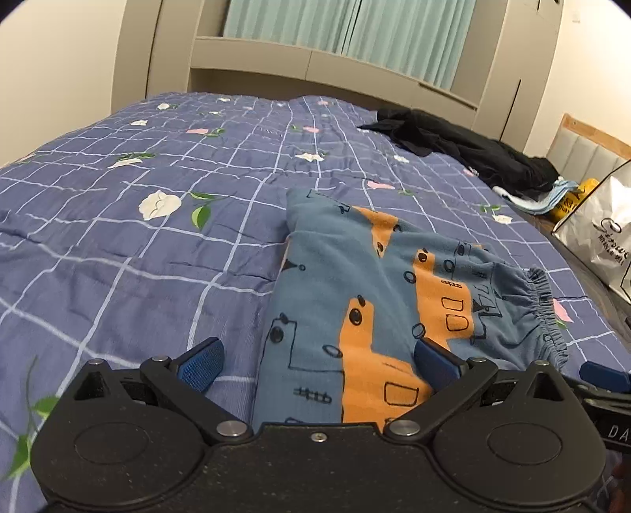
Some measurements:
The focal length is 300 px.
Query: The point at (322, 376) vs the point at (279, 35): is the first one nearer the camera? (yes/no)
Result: yes
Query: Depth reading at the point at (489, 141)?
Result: approximately 85.7 cm
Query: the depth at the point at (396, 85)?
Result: approximately 148.3 cm
